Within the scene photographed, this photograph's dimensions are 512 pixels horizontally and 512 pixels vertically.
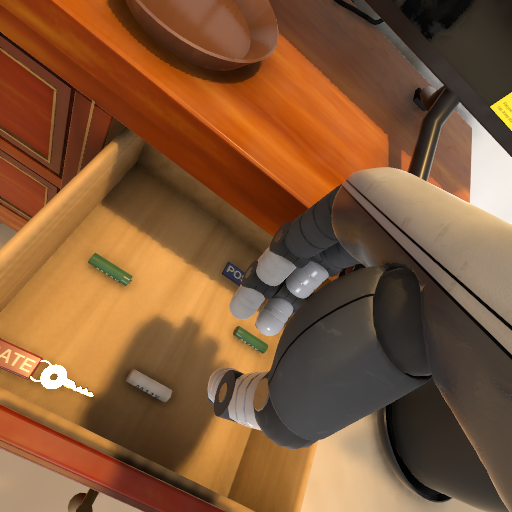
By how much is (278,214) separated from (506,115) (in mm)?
249

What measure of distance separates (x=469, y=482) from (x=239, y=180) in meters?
0.854

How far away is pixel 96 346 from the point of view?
370 millimetres

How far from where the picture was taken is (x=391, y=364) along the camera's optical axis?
0.098 metres

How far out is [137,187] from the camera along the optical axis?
45.9 centimetres

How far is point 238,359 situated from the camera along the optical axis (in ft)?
1.467

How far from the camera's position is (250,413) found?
0.151 meters

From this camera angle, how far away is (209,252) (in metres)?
0.480

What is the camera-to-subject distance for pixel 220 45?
1.023 feet

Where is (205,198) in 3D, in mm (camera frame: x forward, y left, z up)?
(476, 68, 77)

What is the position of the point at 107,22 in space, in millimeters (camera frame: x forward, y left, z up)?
(262, 110, 172)

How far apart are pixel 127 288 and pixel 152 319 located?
0.046m

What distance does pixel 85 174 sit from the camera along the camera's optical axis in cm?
30.6

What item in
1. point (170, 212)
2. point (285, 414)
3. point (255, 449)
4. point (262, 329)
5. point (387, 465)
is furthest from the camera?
point (387, 465)

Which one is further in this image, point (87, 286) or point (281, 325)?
point (87, 286)

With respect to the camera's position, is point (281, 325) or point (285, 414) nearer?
point (285, 414)

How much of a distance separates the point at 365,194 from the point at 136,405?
0.337 meters

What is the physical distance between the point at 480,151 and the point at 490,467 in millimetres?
685

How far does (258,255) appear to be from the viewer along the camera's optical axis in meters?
0.521

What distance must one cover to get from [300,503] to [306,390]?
0.825ft

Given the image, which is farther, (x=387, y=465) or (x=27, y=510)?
(x=387, y=465)

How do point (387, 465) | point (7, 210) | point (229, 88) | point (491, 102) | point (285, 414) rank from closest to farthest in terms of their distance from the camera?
1. point (285, 414)
2. point (229, 88)
3. point (491, 102)
4. point (7, 210)
5. point (387, 465)

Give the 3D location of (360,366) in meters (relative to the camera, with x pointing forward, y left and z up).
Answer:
(0.101, -0.030, -0.032)
